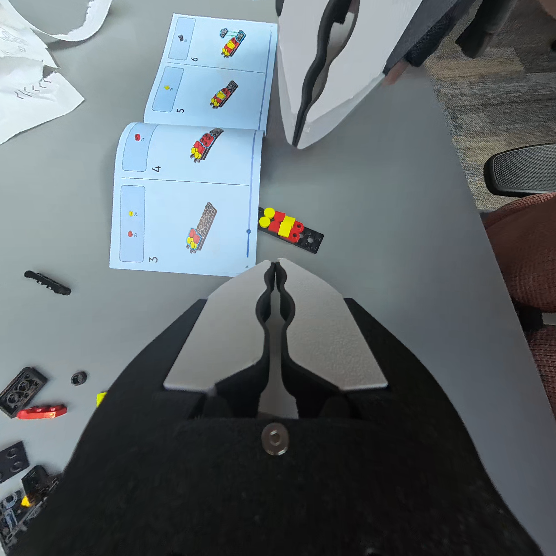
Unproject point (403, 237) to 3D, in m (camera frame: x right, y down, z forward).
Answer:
(0.099, -0.032, 0.183)

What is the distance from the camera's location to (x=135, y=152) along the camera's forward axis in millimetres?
168

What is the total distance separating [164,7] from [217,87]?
0.382 ft

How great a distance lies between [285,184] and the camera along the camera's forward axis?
190 mm

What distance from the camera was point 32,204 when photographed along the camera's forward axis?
17.7 cm

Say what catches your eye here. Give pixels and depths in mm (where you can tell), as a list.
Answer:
- black ring [78, 378]
- chair armrest [523, 171]: 336 mm
- black brick [22, 391]: 143 mm
- partial build [288, 228]: 171 mm
- open instruction booklet [186, 195]: 168 mm

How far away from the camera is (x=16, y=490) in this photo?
0.439 ft

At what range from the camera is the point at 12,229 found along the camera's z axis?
172 millimetres

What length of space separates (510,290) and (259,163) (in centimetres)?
22.3

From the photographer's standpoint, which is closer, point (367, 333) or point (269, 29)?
point (367, 333)

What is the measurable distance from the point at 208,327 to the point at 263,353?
2.2cm

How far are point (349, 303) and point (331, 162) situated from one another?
150 millimetres

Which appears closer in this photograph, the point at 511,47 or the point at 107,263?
the point at 107,263

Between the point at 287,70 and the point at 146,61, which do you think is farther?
the point at 146,61

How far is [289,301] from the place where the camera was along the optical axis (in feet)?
0.315

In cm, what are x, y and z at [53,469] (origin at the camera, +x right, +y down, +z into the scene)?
(-13.2, 11.3, 13.7)

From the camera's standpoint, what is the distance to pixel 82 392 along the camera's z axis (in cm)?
14.8

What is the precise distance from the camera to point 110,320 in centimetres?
15.9
